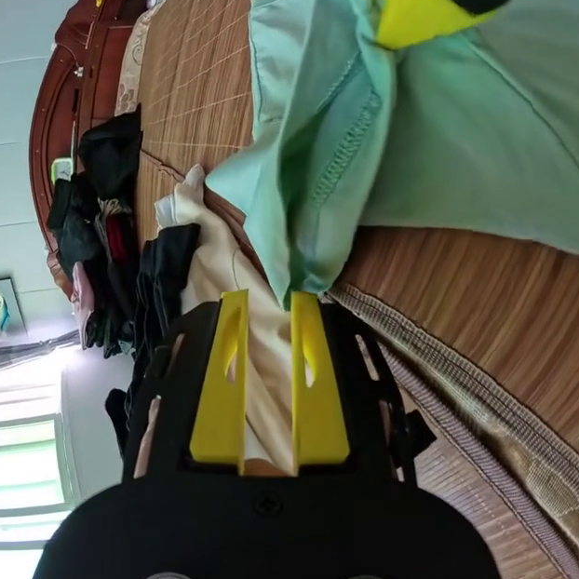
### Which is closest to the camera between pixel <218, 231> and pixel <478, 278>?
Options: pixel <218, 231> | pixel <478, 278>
pixel <478, 278>

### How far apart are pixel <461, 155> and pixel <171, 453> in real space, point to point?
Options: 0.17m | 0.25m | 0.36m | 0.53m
0.17m

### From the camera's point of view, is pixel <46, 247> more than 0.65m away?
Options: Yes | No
Yes

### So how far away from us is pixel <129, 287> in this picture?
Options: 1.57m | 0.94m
0.94m

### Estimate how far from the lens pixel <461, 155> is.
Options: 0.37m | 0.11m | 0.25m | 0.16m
0.11m

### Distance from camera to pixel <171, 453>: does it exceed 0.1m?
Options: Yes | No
No

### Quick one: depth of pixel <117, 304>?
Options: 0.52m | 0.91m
0.91m

